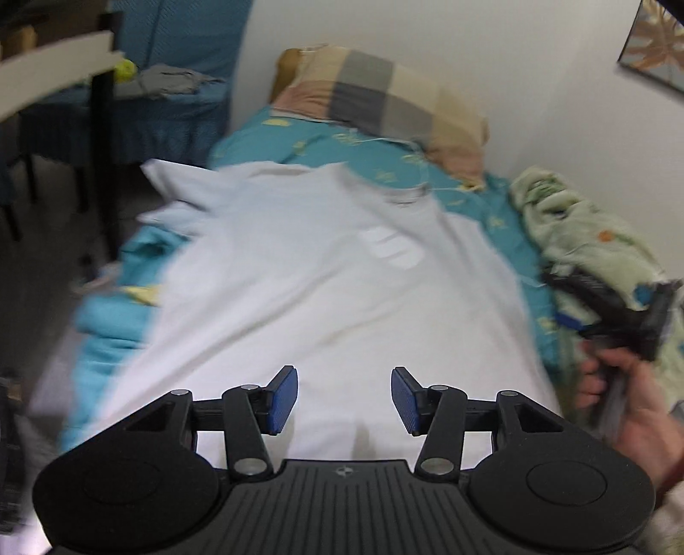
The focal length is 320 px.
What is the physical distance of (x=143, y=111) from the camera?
652mm

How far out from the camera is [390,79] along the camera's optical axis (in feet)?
2.800

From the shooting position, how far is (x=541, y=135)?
110.8cm

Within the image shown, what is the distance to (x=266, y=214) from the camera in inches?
16.38

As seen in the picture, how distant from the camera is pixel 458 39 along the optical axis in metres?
0.874

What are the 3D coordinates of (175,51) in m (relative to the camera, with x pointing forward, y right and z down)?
(0.784, -0.629, -0.916)

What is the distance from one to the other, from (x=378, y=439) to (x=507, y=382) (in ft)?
0.629

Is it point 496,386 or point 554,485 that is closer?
point 554,485

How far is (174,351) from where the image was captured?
0.241 meters

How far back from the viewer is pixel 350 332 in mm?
318

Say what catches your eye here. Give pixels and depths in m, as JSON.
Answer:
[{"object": "bed", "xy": [273, 141], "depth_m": 0.616}, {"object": "checked pillow", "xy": [385, 94], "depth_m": 0.849}, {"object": "blue chair", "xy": [178, 127], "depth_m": 0.741}, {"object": "white shirt", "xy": [308, 273], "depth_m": 0.359}, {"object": "wall", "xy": [513, 64], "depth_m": 0.919}, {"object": "black post", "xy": [103, 141], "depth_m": 0.496}]

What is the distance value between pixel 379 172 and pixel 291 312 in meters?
0.479

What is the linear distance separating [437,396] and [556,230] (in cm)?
75.0

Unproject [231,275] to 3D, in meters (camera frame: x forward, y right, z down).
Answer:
(0.315, -0.117, -0.024)

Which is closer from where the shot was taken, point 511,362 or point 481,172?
point 511,362

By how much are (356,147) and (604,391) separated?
736mm

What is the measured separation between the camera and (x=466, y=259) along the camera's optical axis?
506 millimetres

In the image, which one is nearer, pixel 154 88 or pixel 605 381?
pixel 605 381
